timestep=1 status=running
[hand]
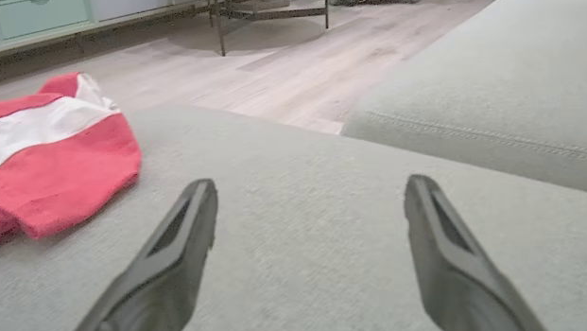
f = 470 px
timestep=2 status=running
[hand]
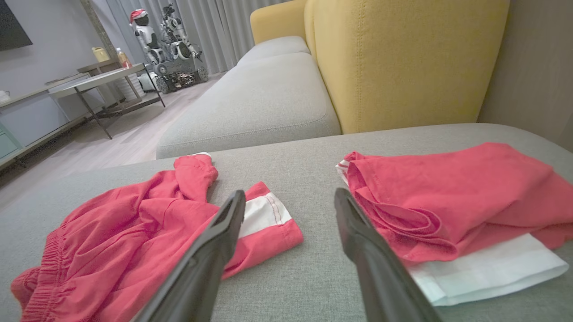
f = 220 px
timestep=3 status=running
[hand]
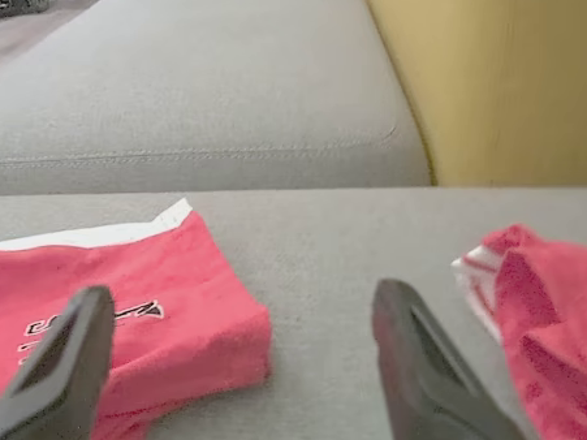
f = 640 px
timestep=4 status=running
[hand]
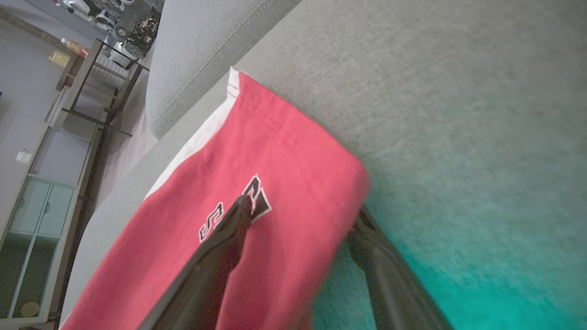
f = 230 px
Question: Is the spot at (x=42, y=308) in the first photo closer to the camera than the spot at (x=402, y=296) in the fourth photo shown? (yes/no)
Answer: No

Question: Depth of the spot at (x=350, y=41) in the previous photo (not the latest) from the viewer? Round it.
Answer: ~86 centimetres

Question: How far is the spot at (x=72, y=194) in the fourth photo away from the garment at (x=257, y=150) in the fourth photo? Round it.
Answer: ~243 centimetres

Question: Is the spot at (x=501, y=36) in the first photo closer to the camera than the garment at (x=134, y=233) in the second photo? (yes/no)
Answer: No

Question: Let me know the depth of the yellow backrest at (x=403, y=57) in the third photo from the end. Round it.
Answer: ~42 centimetres

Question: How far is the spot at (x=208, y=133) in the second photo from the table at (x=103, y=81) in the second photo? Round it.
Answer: ~175 centimetres

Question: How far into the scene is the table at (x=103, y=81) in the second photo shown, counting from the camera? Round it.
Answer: ~169 centimetres

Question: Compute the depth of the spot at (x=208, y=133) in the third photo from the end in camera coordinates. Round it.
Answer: ~63 centimetres

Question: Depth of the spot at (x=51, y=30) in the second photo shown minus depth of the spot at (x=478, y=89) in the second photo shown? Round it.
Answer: ~170 centimetres

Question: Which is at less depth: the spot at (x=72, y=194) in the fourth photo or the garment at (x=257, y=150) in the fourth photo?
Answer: The garment at (x=257, y=150) in the fourth photo

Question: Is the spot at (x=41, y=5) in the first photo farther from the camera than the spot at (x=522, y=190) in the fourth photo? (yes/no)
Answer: Yes

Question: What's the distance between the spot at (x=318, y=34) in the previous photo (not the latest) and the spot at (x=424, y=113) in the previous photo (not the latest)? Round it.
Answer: ~23 centimetres

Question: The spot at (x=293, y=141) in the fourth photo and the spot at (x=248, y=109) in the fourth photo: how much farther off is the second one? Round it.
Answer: ~3 centimetres

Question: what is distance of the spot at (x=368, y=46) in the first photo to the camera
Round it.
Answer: ~218 centimetres

